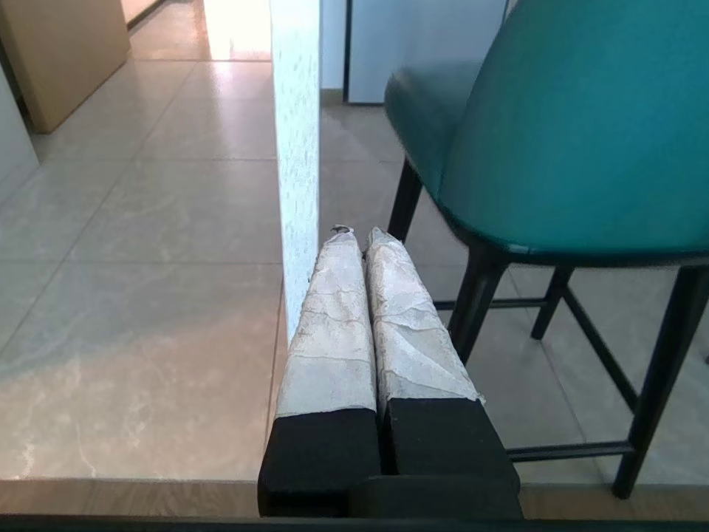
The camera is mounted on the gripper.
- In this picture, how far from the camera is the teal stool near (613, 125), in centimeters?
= 37.7
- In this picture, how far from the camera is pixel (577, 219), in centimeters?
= 45.2
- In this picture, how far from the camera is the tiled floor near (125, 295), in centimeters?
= 118.2
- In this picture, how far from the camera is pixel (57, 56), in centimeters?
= 192.4
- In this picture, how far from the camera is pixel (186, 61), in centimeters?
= 263.8
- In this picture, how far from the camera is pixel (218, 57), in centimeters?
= 270.4
